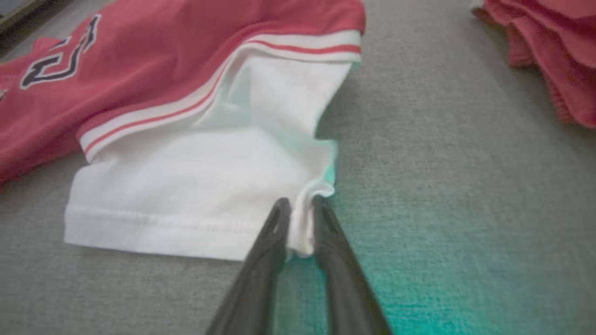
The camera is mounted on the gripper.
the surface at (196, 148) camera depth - 12 centimeters
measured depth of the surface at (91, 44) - 12 centimeters
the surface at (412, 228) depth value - 9 centimeters
